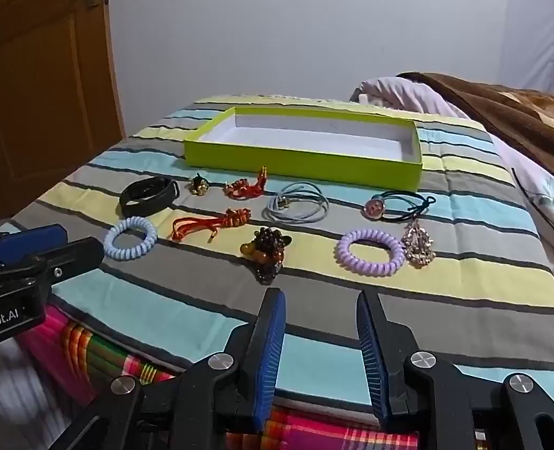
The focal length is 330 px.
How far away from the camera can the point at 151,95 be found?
1.367m

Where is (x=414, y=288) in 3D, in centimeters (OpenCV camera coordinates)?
(9.9, 4.7, 21.9)

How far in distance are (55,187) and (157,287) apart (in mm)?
287

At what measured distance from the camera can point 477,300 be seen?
201 millimetres

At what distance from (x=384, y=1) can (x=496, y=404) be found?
1.669m

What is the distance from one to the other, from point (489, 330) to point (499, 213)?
0.527 ft

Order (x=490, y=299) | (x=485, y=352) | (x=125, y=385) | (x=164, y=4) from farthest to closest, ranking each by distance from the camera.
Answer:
(x=164, y=4) > (x=490, y=299) > (x=485, y=352) > (x=125, y=385)

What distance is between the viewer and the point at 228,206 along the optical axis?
322 mm

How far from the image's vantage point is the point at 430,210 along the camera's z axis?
0.298m

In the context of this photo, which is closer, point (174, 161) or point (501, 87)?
point (174, 161)

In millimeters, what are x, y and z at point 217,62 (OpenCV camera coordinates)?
(-287, -722, 1330)

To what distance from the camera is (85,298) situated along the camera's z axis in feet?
0.725

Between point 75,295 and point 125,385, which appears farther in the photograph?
point 75,295

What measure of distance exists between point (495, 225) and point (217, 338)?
10.67 inches

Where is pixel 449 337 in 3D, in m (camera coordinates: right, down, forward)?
(0.109, 0.074, 0.181)

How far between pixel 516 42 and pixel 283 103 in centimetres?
185.9

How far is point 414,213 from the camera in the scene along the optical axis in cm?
28.6

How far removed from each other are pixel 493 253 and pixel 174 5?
1.480 m

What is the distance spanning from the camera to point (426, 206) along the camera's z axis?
0.283m

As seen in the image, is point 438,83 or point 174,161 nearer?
point 174,161

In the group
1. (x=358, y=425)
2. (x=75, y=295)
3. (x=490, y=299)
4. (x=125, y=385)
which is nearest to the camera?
(x=125, y=385)

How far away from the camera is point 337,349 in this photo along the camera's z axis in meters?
0.183

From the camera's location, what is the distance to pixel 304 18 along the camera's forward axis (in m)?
1.257
